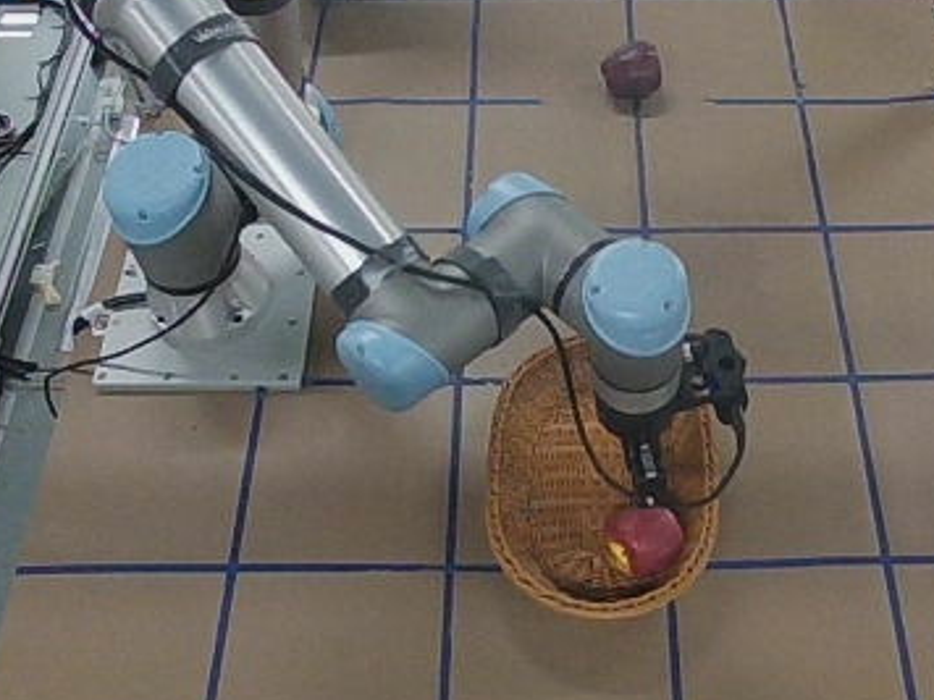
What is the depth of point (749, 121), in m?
1.40
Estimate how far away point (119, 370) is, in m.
1.18
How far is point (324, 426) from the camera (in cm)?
115.3
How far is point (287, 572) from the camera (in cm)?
105.9
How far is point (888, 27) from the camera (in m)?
1.50
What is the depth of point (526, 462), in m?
1.09
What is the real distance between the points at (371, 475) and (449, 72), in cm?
68.2
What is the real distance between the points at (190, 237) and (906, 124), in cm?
99.6
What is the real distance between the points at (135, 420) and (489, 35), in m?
0.80
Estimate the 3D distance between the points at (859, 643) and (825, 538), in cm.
12.1
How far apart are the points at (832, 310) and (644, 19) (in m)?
0.60
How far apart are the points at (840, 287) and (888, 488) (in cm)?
29.1
